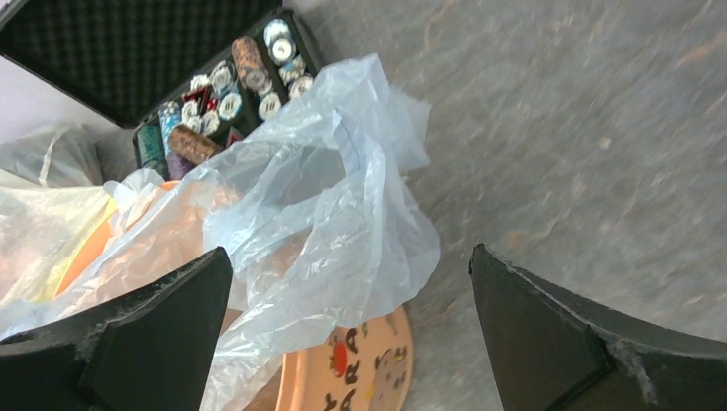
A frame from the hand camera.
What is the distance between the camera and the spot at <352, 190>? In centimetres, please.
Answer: Roughly 22.5 cm
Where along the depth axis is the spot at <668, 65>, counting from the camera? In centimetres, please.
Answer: Roughly 41.2 cm
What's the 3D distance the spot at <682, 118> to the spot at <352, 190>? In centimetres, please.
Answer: Roughly 34.9 cm
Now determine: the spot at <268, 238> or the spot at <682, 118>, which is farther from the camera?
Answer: The spot at <682, 118>
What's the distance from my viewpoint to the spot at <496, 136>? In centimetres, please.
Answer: Roughly 46.7 cm
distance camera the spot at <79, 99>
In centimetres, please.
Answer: Roughly 61.6 cm
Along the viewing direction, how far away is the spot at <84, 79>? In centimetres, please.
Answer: Roughly 59.6 cm
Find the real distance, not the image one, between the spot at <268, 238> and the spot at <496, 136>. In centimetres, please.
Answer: Roughly 31.9 cm
